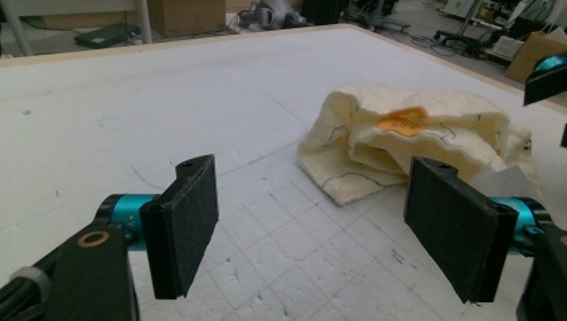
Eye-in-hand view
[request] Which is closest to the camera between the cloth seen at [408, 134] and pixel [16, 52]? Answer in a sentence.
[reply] Of the cloth seen at [408, 134] and pixel [16, 52], nearest the camera position is the cloth seen at [408, 134].
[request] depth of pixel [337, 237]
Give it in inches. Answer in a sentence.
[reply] The camera is separated from pixel [337, 237] by 6.8in.
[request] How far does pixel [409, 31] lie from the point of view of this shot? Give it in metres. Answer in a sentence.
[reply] Pixel [409, 31] lies at roughly 3.366m from the camera.
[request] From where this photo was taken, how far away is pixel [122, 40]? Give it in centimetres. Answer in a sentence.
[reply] The distance from the camera to pixel [122, 40] is 191.8cm.
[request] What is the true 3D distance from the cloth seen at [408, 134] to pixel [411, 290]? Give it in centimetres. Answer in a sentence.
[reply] A straight line from the cloth seen at [408, 134] to pixel [411, 290] would be 9.0cm long.
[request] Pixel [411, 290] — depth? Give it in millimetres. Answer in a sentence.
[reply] From where the picture was taken, pixel [411, 290] is about 152mm away.
